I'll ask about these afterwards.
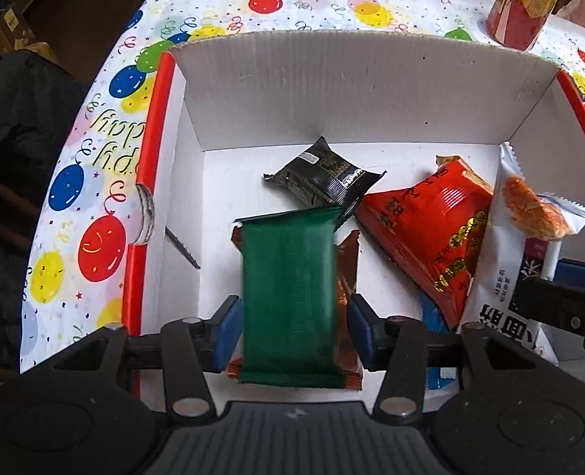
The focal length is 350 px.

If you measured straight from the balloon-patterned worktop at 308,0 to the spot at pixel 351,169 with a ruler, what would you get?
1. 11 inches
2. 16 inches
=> 1
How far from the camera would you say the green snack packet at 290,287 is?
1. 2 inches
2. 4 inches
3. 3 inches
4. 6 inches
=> 4
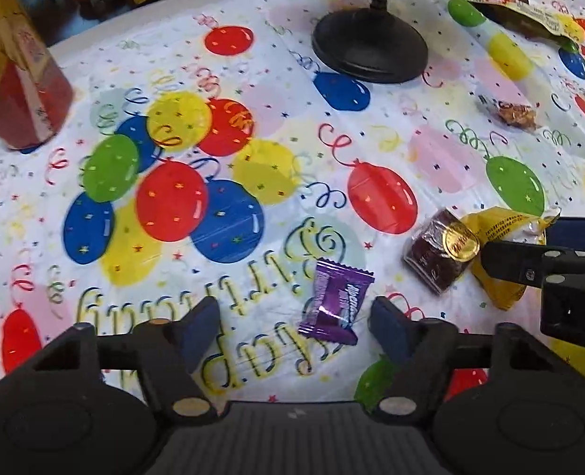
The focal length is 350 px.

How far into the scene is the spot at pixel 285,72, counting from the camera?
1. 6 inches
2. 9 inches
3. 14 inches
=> 2
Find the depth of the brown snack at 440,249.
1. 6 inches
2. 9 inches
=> 1
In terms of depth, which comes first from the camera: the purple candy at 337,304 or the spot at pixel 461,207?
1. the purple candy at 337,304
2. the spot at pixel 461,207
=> 1
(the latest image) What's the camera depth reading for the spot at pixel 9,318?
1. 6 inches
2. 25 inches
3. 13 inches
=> 1
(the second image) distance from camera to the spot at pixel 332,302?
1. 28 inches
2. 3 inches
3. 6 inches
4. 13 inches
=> 3
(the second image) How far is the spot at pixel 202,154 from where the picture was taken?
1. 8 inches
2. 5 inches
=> 1
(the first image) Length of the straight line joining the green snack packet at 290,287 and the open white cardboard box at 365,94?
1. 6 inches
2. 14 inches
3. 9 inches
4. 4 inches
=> 1
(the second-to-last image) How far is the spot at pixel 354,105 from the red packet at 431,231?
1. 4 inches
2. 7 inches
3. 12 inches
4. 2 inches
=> 1
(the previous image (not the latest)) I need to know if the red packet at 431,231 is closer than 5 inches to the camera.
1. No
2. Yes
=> 1
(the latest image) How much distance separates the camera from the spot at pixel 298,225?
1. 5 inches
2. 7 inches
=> 2
